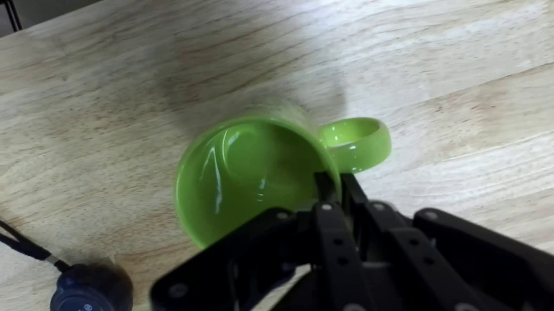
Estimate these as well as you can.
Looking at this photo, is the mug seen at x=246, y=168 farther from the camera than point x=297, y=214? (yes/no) Yes
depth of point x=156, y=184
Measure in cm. 26.3 centimeters
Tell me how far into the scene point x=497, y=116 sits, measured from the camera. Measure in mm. 247 millimeters
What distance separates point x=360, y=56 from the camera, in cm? 23.4 centimeters
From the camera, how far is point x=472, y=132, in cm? 25.0 centimeters
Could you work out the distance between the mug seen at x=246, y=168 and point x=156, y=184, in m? 0.080 meters
